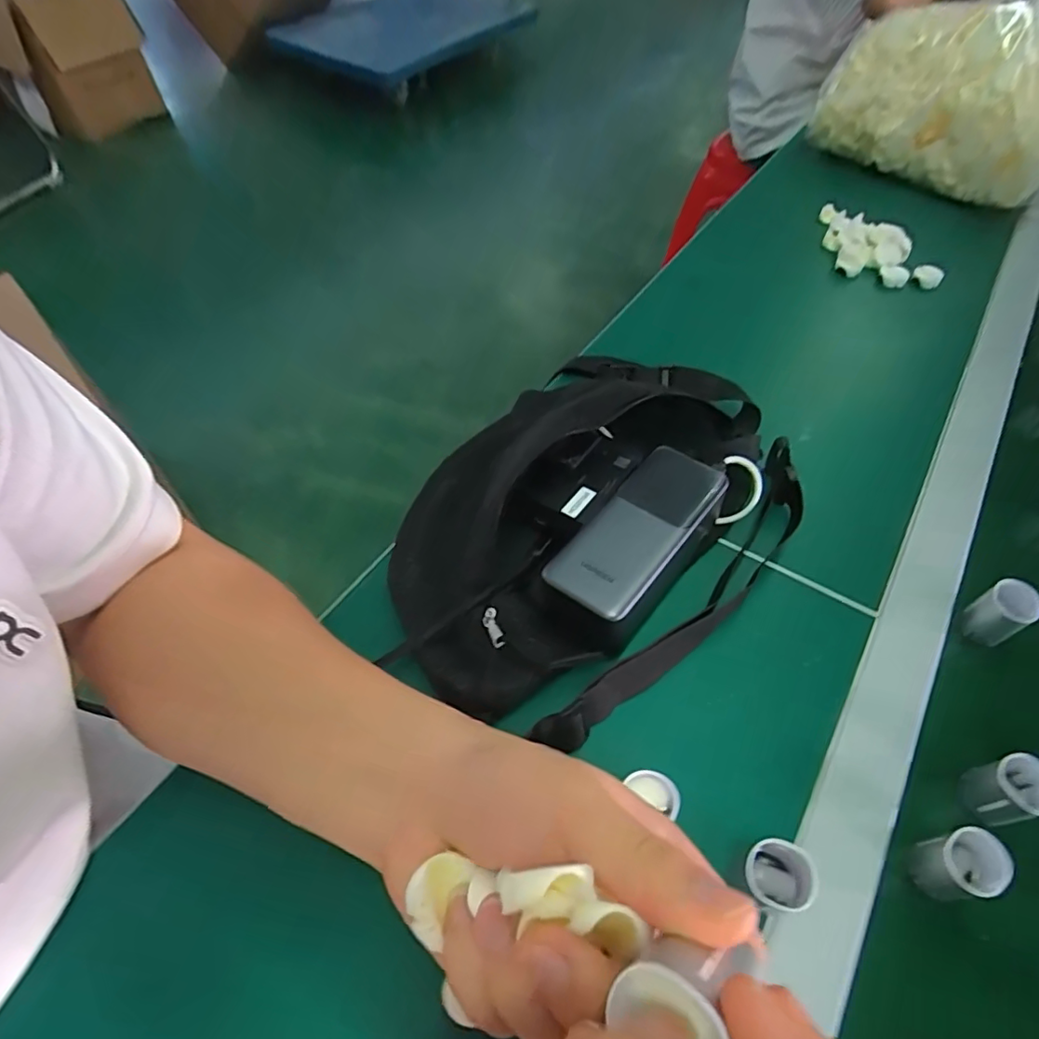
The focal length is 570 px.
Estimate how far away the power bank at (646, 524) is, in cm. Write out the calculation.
Endpoints: (694, 459), (576, 603)
Actual size: about 11.0 cm
Apparent size = sqrt((694 - 576)^2 + (603 - 459)^2) = 186 px
Distance from the camera = focal length * actual size / apparent size = 570 * 11.0 / 186 = 33.7 cm
